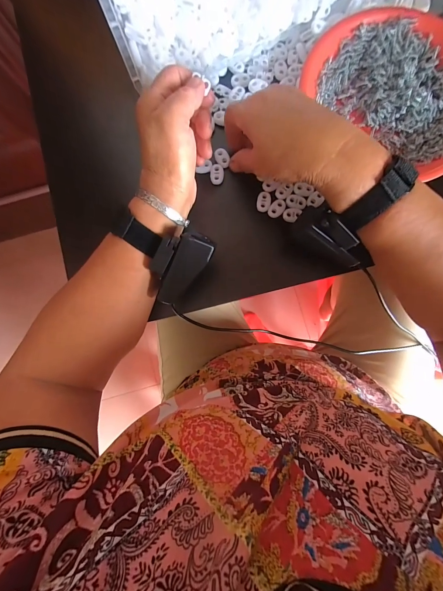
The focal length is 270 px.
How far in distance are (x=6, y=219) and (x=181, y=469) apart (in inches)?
68.16

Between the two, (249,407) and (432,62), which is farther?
(432,62)

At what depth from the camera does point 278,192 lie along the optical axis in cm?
30.6

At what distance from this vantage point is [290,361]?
1.173ft

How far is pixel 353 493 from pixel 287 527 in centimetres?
4.8

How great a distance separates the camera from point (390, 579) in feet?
0.447

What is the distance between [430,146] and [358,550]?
367mm

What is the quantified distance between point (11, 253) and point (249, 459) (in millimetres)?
1558

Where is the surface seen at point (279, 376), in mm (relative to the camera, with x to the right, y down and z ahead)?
(69, 98, 327)

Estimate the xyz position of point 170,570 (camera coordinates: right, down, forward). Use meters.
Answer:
(-0.027, 0.145, 0.143)

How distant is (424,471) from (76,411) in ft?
0.932

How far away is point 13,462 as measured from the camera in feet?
0.592

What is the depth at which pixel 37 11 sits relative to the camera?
37.7 cm

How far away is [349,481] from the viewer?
0.592 feet

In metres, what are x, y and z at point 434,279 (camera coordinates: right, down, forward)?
(0.178, -0.013, 0.227)

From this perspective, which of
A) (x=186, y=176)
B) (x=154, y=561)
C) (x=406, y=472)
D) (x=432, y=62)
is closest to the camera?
(x=154, y=561)

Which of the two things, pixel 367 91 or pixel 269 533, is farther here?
pixel 367 91

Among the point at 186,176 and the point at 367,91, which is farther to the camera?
the point at 367,91

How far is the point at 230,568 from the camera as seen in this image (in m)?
0.135

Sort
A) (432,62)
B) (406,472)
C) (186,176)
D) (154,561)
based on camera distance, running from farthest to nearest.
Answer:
(432,62)
(186,176)
(406,472)
(154,561)

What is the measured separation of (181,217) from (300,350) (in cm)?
27.2

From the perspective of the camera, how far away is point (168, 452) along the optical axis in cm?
20.8

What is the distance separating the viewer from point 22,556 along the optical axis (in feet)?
0.447
